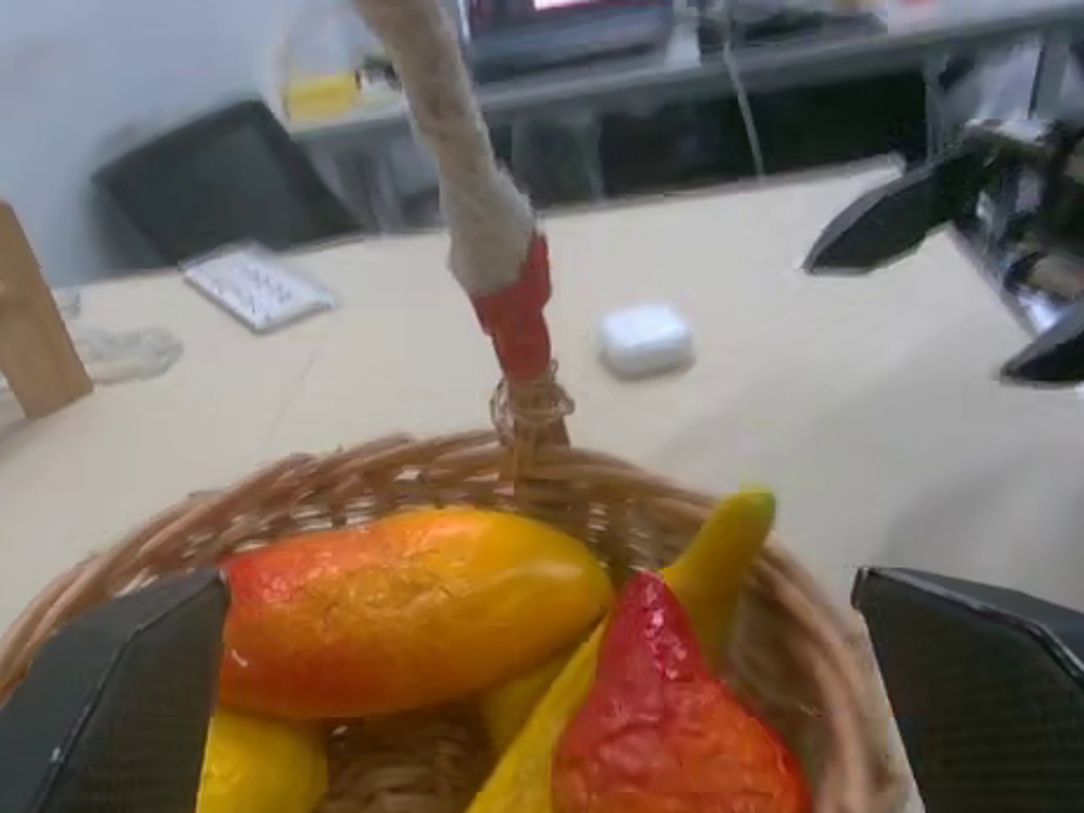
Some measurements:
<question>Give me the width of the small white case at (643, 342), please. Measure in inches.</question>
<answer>2.0 inches.</answer>
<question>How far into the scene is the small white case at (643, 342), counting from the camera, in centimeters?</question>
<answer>51.1 centimeters.</answer>
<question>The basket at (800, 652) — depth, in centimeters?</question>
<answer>18.8 centimeters.</answer>
